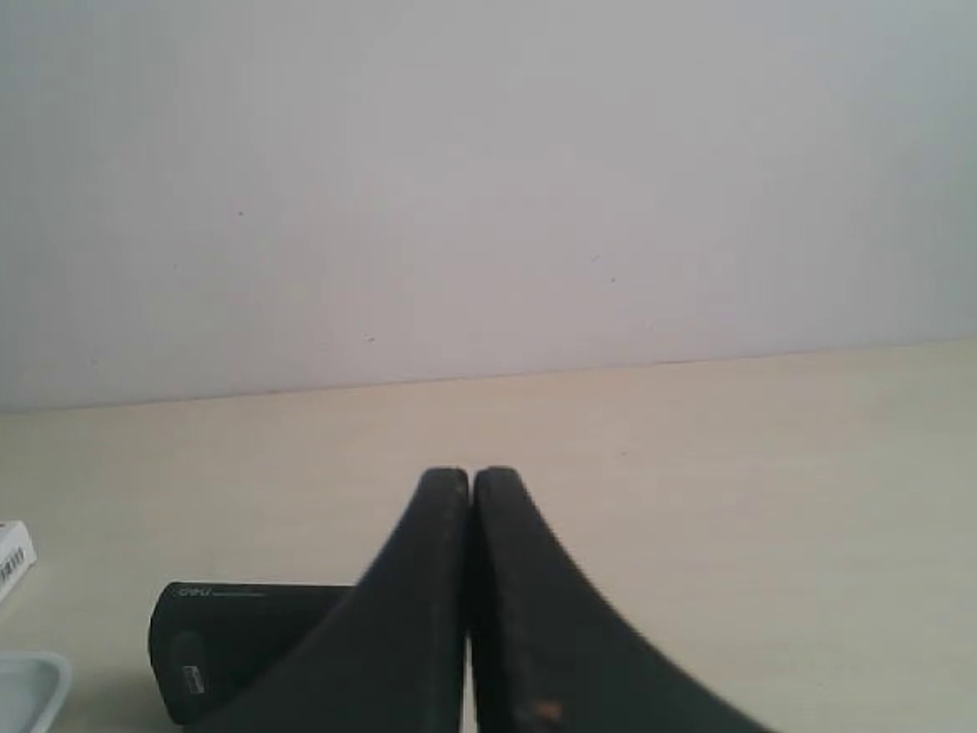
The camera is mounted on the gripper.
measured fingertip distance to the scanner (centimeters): 26.4
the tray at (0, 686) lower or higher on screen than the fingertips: lower
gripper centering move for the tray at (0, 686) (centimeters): left: 22.7 / down: 25.2
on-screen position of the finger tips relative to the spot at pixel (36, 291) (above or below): below
